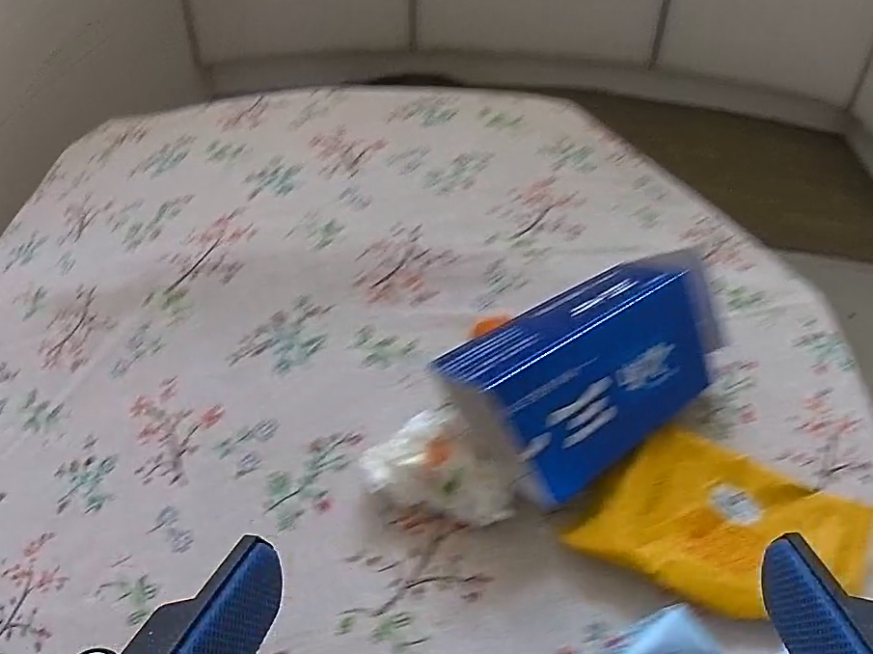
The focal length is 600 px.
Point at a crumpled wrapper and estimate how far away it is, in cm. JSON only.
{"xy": [444, 468], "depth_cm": 22.5}
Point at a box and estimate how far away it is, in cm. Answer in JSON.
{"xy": [584, 376], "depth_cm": 22.4}
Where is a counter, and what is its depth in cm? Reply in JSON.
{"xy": [140, 289], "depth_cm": 28.7}
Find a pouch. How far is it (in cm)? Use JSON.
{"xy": [719, 521], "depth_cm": 23.7}
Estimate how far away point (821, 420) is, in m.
0.283
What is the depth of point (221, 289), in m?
0.294
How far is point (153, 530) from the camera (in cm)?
21.8
